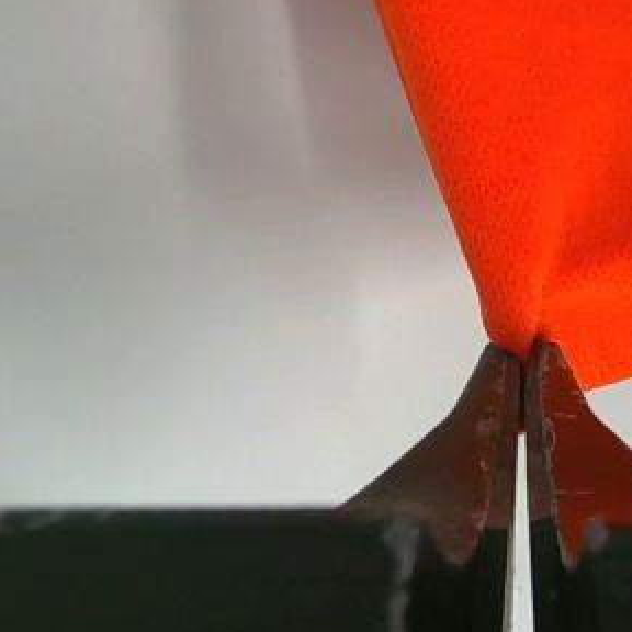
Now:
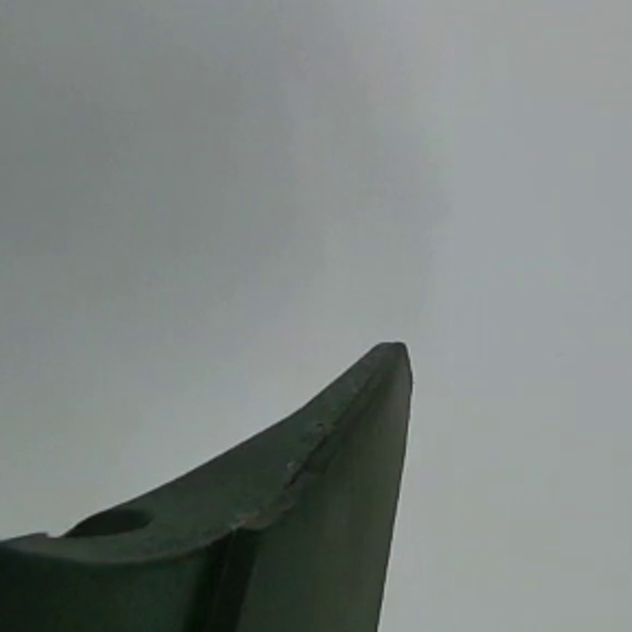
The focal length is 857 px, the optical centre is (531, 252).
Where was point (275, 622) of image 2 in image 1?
on the gripper
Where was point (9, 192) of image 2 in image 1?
out of view
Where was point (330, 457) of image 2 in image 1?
on the gripper
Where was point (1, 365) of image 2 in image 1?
out of view
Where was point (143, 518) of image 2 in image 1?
on the gripper
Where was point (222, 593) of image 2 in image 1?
on the gripper
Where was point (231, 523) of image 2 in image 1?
on the gripper
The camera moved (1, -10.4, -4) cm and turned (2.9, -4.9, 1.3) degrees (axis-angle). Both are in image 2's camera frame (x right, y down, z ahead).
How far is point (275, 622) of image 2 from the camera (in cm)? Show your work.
Same point in image 1: it moves with the camera, so can't triangulate
Estimated depth ≈ 7.2 cm
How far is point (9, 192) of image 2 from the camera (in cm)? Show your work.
Same point in image 1: out of view, so can't triangulate
Estimated depth ≈ 17.8 cm
